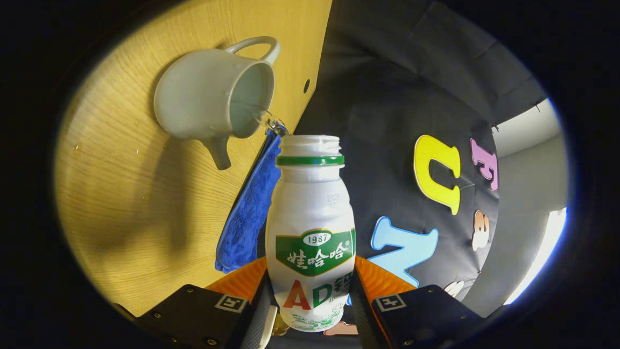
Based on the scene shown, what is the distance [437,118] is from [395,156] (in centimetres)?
35.0

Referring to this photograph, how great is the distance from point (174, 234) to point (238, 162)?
17.1 centimetres

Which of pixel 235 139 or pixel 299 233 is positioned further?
pixel 235 139

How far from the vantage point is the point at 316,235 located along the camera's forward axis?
76 millimetres

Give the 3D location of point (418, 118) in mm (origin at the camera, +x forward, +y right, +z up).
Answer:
(590, 463, 276)

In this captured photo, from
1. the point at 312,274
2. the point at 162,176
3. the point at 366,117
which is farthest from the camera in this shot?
the point at 366,117

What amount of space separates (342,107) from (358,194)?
0.377 metres

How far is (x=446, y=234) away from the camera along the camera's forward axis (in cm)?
48.1

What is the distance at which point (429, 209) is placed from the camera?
1.652 ft

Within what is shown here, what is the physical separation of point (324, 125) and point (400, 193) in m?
0.386

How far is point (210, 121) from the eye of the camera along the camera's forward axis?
0.092m

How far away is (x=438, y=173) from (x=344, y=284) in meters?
0.673

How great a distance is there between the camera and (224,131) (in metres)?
0.101

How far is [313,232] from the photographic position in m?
0.076

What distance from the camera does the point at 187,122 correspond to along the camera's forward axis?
92 mm

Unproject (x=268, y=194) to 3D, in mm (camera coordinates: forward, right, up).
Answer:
(397, -100, -54)

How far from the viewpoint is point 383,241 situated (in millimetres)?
471

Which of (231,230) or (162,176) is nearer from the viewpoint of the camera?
(162,176)

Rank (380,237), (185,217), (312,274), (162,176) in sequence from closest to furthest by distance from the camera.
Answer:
1. (312,274)
2. (162,176)
3. (185,217)
4. (380,237)

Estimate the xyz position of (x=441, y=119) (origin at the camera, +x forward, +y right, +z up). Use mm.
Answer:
(583, 603, 299)

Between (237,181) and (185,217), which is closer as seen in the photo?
(185,217)

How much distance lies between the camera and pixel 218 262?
269mm

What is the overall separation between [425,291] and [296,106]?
21.74 inches
